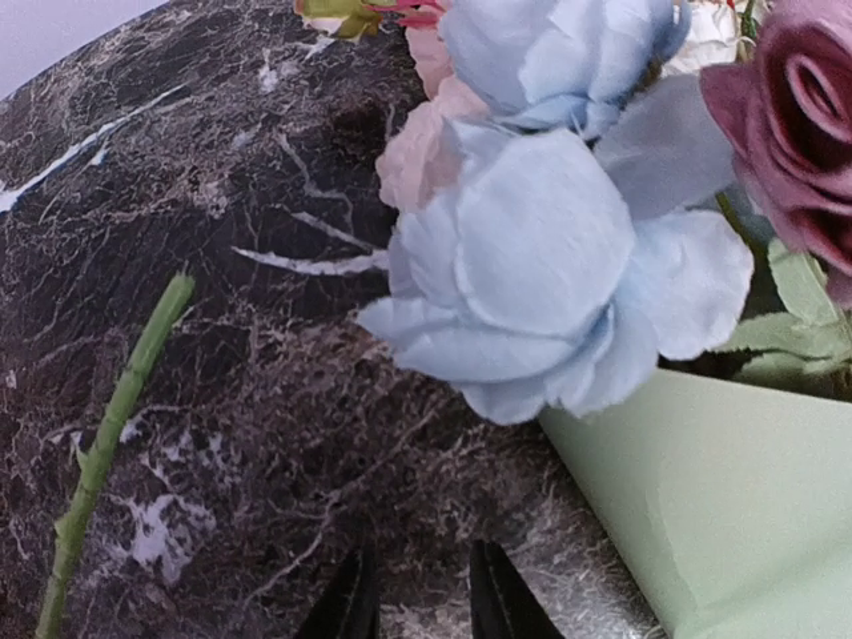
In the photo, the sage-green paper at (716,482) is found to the right of the gripper.
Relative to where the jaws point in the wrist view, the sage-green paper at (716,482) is 17 mm up.
